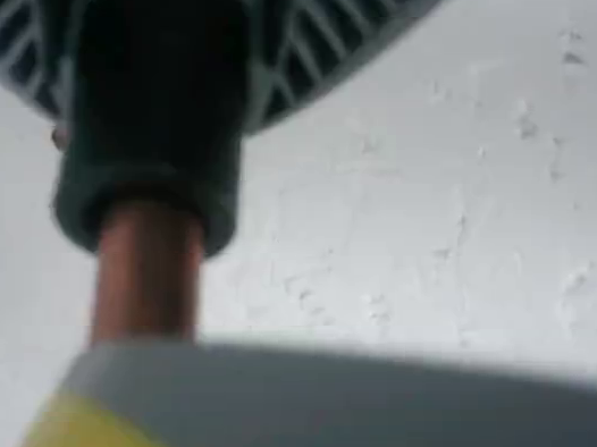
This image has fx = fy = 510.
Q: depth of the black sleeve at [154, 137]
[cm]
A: approximately 5.7 centimetres
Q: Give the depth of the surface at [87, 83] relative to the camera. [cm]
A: approximately 6.3 centimetres
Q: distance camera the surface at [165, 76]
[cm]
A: approximately 6.1 centimetres
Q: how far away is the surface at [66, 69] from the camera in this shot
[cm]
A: approximately 6.7 centimetres
